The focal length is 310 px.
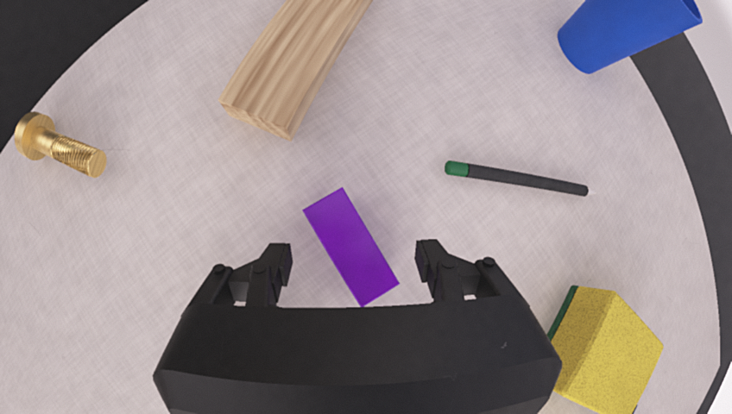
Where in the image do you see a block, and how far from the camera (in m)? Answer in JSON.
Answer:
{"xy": [350, 247], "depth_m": 0.126}

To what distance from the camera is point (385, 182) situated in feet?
0.511

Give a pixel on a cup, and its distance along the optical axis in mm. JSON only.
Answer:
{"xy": [621, 29], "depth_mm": 128}

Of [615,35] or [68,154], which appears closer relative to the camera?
[68,154]

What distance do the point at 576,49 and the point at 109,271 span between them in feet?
1.127

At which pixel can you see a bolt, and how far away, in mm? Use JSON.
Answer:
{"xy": [56, 145], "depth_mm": 110}

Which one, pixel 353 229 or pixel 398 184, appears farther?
pixel 398 184

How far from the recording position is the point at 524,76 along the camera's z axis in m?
0.177

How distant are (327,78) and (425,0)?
9.4cm

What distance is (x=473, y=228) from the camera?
160mm

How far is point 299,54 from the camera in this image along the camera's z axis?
0.135 meters

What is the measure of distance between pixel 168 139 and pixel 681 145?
9.418ft

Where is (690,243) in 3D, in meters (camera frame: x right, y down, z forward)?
(0.351, 0.040, 0.198)

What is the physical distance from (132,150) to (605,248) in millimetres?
313

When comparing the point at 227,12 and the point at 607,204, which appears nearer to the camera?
the point at 227,12

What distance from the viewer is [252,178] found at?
0.147 metres

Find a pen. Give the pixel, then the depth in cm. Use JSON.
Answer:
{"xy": [514, 178], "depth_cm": 15.9}

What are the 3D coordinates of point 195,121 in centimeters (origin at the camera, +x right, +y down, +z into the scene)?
(-9.2, -4.6, 14.5)

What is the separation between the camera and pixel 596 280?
170 mm

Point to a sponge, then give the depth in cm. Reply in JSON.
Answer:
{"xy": [602, 351], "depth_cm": 12.4}

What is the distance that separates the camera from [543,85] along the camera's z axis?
17.9 cm

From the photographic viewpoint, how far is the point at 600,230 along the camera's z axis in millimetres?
175
